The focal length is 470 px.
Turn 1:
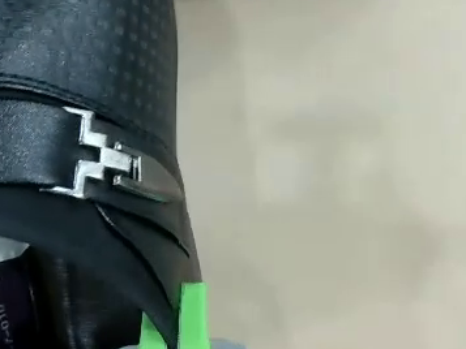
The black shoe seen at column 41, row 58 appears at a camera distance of 12.0 cm.
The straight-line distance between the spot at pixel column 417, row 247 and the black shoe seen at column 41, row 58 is 31.6 cm.
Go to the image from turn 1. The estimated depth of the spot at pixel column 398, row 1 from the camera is 34.5 cm.
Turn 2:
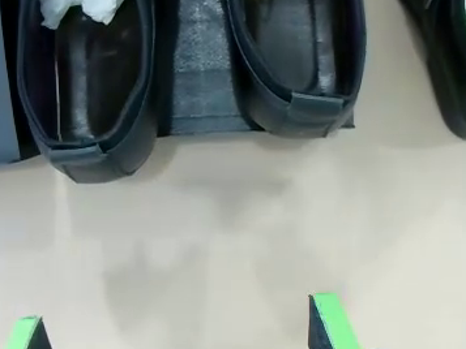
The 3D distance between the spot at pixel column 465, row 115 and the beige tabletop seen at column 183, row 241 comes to 23.7 cm.
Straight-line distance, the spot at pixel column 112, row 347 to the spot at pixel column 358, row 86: 27.1 cm.
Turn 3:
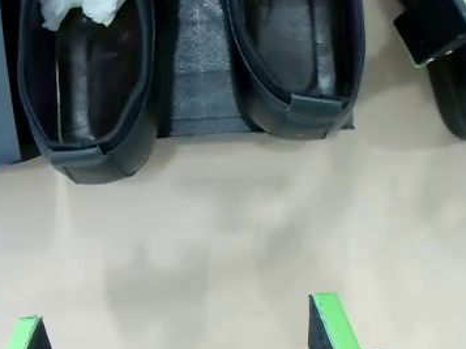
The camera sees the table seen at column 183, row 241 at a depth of 36.1 cm.
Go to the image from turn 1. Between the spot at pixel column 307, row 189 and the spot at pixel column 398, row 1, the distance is 16.7 cm.
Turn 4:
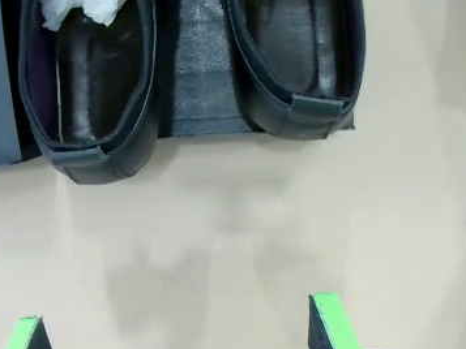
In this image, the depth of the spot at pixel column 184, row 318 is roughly 35.5 cm.
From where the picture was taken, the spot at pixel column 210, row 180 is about 36.6 cm away.
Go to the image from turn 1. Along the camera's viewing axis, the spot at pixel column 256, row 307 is 36.4 cm out.
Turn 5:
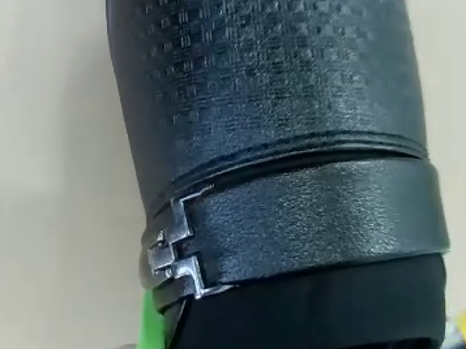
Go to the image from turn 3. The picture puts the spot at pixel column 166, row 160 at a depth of 36.7 cm.
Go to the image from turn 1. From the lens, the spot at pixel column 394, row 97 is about 34.9 cm away.
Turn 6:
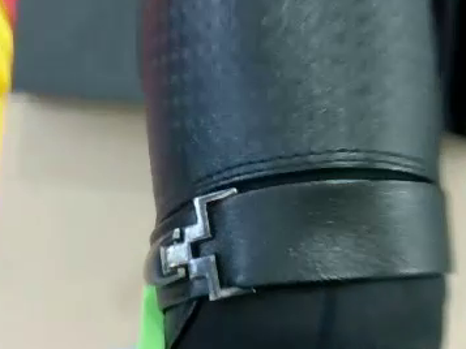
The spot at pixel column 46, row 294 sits 40.8 cm from the camera.
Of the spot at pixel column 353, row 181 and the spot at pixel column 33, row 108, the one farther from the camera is the spot at pixel column 33, row 108.
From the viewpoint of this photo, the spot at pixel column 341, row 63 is 10.0 cm away.
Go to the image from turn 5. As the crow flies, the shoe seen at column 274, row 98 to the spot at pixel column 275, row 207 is 2.3 cm.
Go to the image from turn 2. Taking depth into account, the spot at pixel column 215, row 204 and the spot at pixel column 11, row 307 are 19.2 cm apart.
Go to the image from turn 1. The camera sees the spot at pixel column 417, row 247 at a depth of 35.1 cm.
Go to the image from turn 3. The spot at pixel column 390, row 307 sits 35.6 cm from the camera.
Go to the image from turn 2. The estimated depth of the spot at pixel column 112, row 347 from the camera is 35.1 cm.
